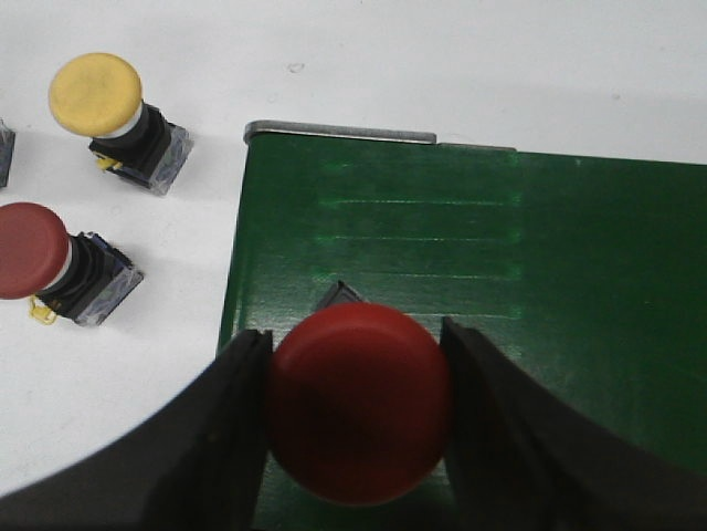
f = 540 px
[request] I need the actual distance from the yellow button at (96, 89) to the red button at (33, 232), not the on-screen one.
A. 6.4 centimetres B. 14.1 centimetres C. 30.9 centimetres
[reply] A
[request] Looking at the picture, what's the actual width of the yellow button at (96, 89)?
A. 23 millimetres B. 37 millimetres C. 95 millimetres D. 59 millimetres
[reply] B
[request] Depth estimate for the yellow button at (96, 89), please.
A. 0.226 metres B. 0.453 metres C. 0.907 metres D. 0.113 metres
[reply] A
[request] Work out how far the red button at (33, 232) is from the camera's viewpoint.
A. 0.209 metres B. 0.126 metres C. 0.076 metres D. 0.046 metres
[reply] A
